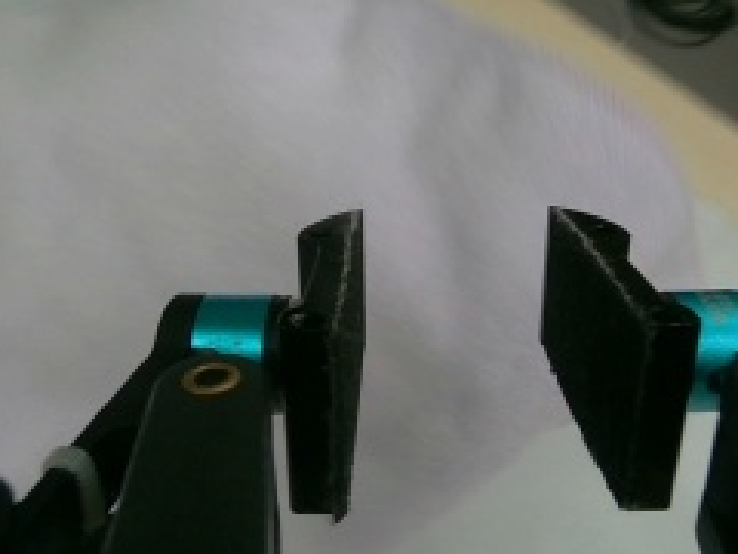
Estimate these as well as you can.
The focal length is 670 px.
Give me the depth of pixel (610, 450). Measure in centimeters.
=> 8.5
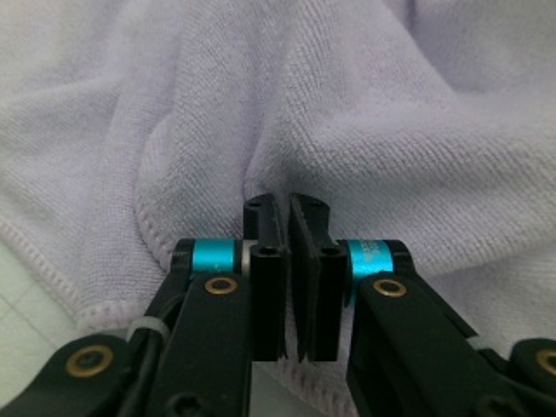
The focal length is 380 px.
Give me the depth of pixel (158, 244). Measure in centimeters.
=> 9.4
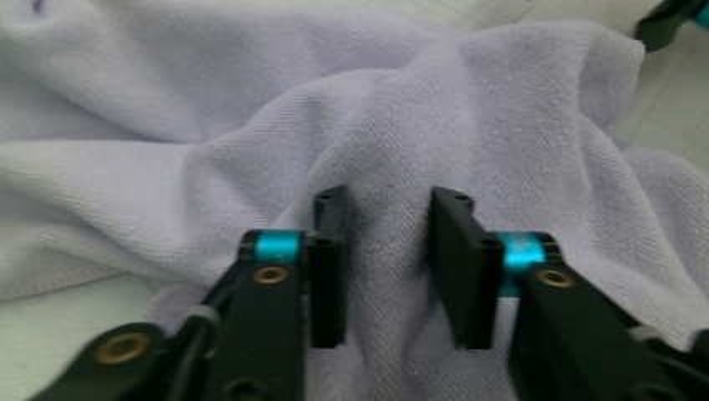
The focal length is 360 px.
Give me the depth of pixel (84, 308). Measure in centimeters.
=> 12.9
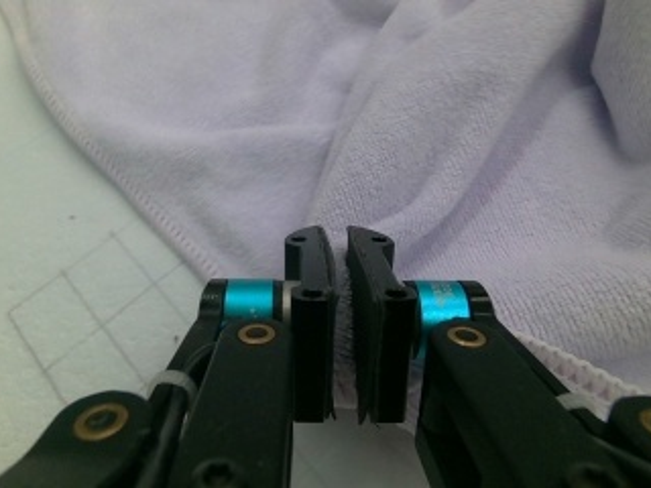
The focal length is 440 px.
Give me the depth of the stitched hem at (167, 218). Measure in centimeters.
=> 14.6
